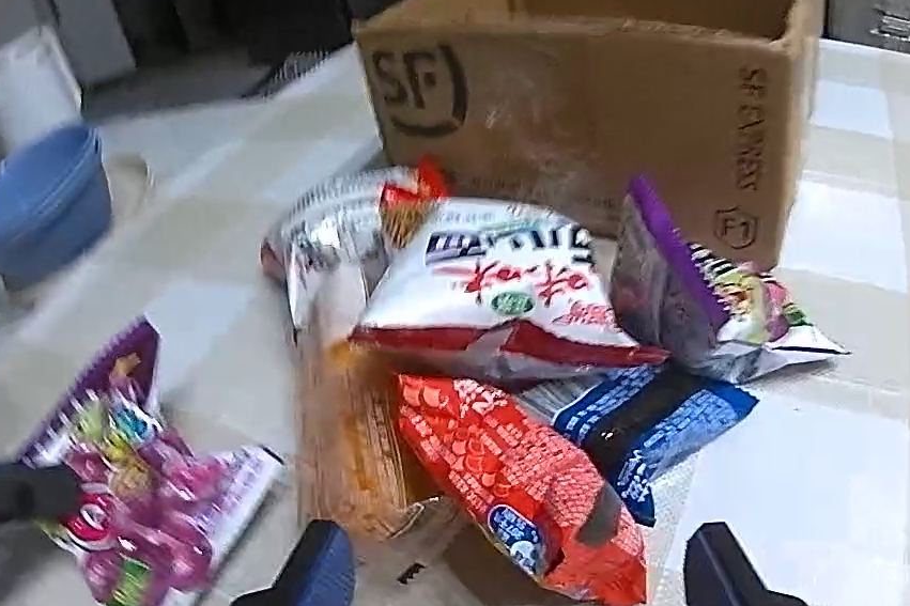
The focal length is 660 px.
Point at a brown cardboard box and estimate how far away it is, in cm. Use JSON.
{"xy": [553, 74], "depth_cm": 26.1}
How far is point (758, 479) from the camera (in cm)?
21.8
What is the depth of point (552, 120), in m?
0.280
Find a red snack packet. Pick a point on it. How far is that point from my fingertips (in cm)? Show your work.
Where the fingertips would meet: pixel (521, 555), depth ≈ 12.9 cm
Red snack packet: pixel (529, 488), depth ≈ 17.2 cm
Ahead = object depth − fingertip depth = 17.2 − 12.9 = 4.3 cm
Right of the fingertips ≈ 0.2 cm
Down from the fingertips ≈ -0.6 cm
Straight-line distance = √(ahead² + right² + down²) = √(4.3² + 0.2² + (-0.6)²) = 4.3 cm
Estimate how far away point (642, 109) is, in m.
0.252
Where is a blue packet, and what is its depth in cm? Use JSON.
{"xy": [643, 421], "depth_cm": 20.6}
